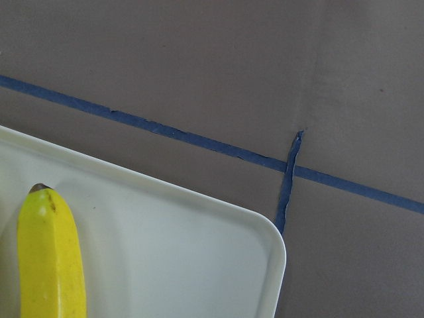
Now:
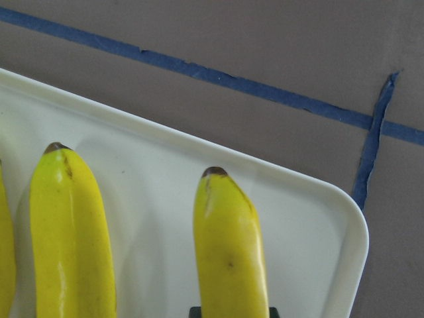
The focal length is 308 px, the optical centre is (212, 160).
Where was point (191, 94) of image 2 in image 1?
[151, 145]
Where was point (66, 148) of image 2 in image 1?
[48, 187]
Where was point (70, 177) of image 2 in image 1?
[54, 211]
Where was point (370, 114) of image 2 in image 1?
[285, 160]
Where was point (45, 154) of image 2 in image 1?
[30, 192]
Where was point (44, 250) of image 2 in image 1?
[29, 271]
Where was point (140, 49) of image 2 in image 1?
[110, 109]
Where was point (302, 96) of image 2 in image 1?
[236, 147]
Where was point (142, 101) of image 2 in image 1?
[111, 150]
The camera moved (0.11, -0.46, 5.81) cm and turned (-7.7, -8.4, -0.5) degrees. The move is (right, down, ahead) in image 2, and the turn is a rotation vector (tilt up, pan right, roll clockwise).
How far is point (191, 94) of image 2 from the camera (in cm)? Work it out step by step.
Match in image 1: (151, 145)
Lens distortion: small
Corrected for the turn = (151, 145) rotated by (7.7, 8.4, 0.5) degrees = (197, 103)
Disparity in y = 103 - 94 = 9 px, too small to triangulate
Depth ≈ 20.5 cm
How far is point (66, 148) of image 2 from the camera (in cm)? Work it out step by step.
Match in image 1: (48, 187)
Lens distortion: small
Corrected for the turn = (48, 187) rotated by (7.7, 8.4, 0.5) degrees = (102, 144)
Disparity in x = 102 - 66 = 36 px
Pixels from centre = 102 - 212 = -110 px
Depth = (focal length · move right - pixels from centre · move ahead) / disparity = (308 · 0.11 - (-110) · 5.81) / 36 = (33.88 - (-639.1)) / 36 = 672.98 / 36 = 18.7 cm
